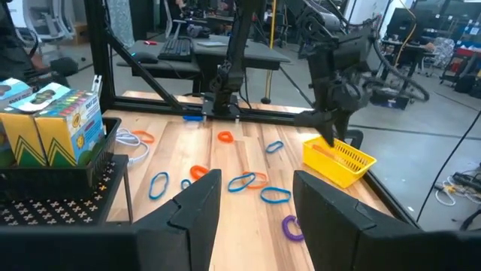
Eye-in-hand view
Input: I'd like to know the width of the yellow basket.
Output: 5.9 inches.
Input: Quick one: depth of the yellow basket?
Output: 24.6 inches.
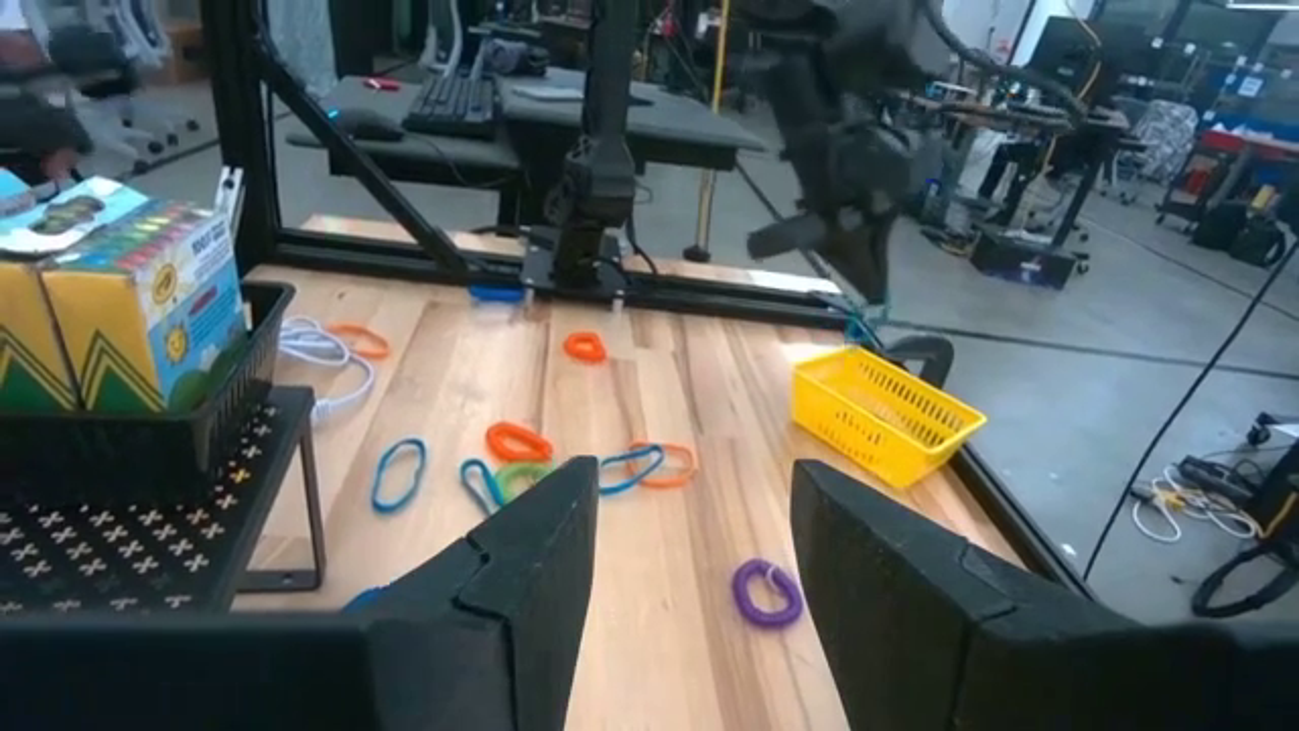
Input: Quick one: depth of the yellow basket?
Output: 22.8 inches.
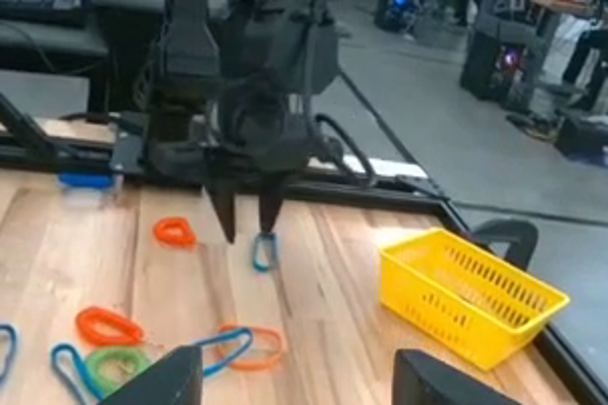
Input: Quick one: depth of the yellow basket?
Output: 22.4 inches.
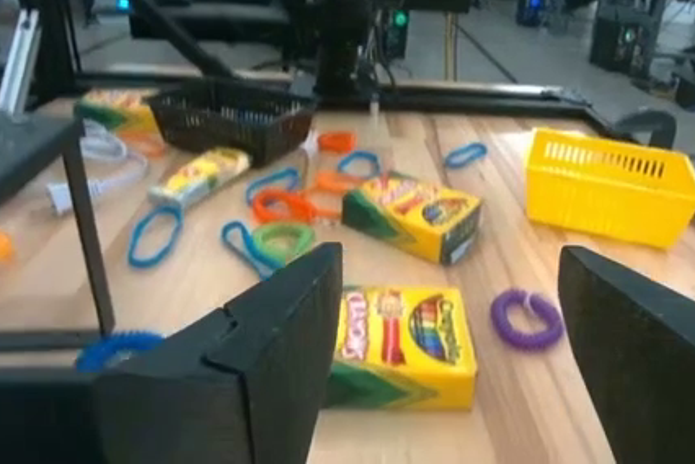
Input: Quick one: depth of the purple coil?
Output: 13.0 inches.
